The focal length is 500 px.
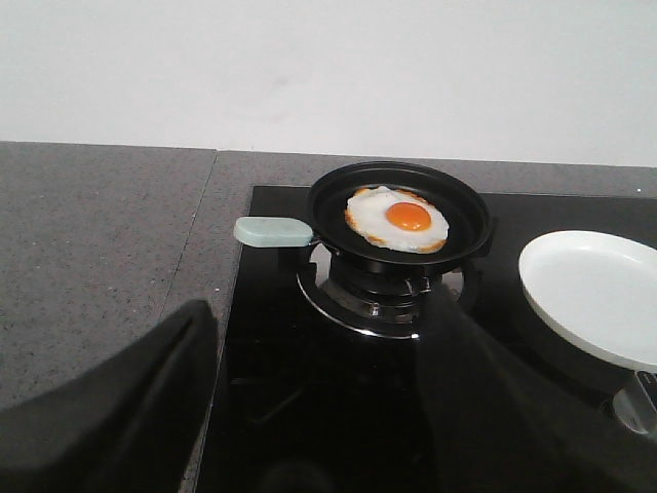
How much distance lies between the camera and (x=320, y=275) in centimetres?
47.5

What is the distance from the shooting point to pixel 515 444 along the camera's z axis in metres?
0.079

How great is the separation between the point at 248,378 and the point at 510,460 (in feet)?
1.100

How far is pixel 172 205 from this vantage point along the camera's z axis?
0.593 metres

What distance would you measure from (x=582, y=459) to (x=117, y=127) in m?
0.721

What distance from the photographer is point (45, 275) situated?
18.96 inches

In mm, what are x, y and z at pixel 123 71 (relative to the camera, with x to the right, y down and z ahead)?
(-262, -194, 645)

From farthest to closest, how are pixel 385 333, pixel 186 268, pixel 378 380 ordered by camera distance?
pixel 186 268
pixel 385 333
pixel 378 380

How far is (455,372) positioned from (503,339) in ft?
1.208

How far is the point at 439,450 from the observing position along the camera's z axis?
10.5cm

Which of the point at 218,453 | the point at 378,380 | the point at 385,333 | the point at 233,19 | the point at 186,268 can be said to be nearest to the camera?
the point at 218,453

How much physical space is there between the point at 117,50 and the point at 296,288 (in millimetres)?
389

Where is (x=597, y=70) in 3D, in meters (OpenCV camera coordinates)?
(0.350, -0.199, 0.661)

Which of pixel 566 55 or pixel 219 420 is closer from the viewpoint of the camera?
pixel 219 420

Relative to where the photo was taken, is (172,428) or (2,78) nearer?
(172,428)

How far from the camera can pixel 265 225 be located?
37.2cm

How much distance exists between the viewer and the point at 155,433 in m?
0.085

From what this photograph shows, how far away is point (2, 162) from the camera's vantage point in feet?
2.136

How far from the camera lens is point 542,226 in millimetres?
595

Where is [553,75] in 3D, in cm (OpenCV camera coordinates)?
(29.3, -19.4, 66.3)

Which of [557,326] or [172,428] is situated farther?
[557,326]

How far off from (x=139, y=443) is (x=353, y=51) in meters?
0.614

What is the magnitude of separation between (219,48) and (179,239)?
253 millimetres
